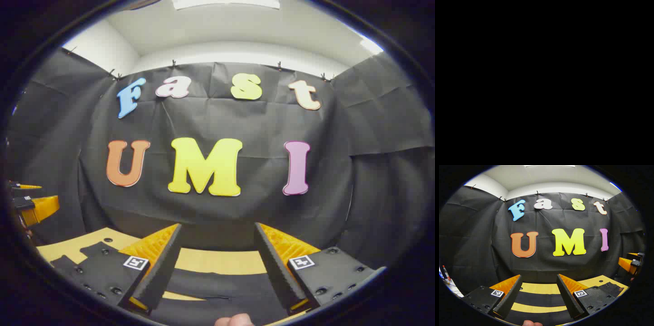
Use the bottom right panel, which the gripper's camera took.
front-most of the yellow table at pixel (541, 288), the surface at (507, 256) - the yellow table at pixel (541, 288)
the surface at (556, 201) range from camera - 709 mm
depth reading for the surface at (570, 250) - 656 mm
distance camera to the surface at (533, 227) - 674 mm
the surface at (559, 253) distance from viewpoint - 652 mm
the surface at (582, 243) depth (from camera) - 657 mm
